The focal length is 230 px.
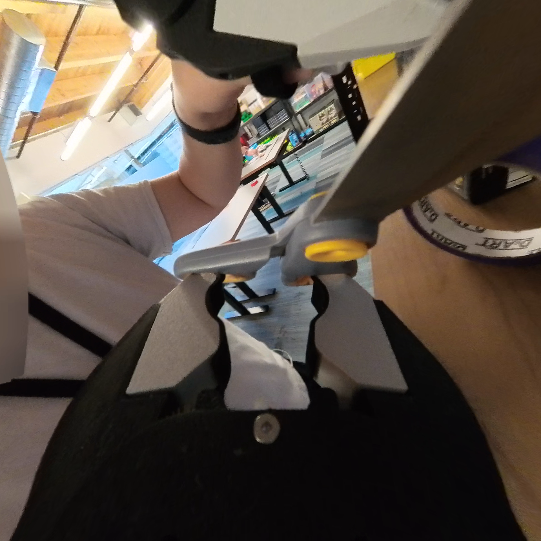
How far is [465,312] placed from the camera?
0.501 feet

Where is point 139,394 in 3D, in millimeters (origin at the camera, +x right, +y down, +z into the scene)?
(-35, 33, 61)

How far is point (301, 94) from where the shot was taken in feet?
15.515

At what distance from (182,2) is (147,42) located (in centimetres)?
650.0

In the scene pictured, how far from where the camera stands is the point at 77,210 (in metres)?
0.311

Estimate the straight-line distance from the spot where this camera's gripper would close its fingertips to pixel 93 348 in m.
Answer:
0.240

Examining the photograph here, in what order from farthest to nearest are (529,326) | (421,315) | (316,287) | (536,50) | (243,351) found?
(243,351)
(421,315)
(529,326)
(316,287)
(536,50)

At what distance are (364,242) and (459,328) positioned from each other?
5.24 inches

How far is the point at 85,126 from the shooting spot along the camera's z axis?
330.6cm

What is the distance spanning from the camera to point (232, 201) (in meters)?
2.561

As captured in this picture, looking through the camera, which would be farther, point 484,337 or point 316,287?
point 484,337

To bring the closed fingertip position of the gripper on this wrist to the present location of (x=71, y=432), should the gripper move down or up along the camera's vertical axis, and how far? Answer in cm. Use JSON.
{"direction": "down", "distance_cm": 5.1}

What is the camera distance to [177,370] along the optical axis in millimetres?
66

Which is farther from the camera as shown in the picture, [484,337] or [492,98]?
[484,337]

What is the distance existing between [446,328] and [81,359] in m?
0.337

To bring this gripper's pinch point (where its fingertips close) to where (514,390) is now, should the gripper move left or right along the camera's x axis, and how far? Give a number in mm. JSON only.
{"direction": "right", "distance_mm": 127}

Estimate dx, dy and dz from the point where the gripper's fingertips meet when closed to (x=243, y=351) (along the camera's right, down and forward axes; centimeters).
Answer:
(-4.4, 14.7, 22.2)

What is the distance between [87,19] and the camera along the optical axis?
3242 mm

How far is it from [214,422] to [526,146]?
162 mm

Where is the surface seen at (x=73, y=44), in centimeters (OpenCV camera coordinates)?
(-287.0, -328.8, 330.5)

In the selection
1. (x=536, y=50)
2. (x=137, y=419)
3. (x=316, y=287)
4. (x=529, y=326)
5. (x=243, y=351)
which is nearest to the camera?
(x=536, y=50)

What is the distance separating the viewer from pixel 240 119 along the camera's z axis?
9.23 inches

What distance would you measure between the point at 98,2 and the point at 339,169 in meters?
3.265

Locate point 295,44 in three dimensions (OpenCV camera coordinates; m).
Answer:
(0.010, -0.094, 0.094)

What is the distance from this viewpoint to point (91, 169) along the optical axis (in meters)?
4.858

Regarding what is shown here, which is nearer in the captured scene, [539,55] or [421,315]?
[539,55]

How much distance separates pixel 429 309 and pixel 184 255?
0.564 ft
